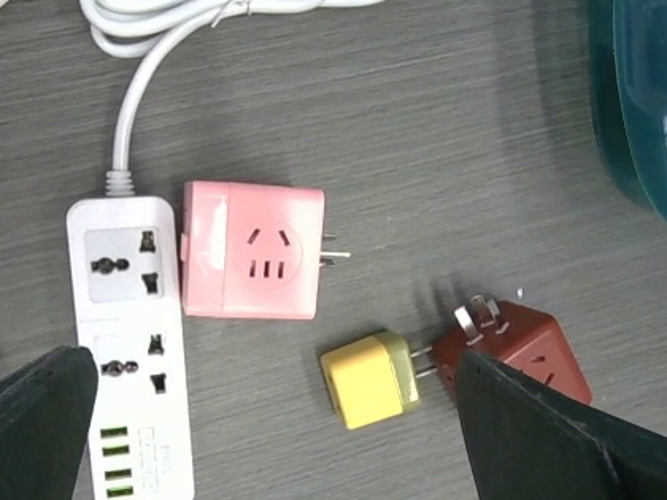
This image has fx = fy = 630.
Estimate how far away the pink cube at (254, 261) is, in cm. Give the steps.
True size ~ 5.9 cm
Endpoints: (252, 318), (259, 185)
Apparent size = sqrt((259 - 252)**2 + (318 - 185)**2) = 133 px
Distance from the camera = focal length * true size / apparent size = 630 * 5.9 / 133 = 27.9 cm
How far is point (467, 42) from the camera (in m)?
0.34
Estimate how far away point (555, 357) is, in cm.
31.9
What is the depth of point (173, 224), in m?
0.29
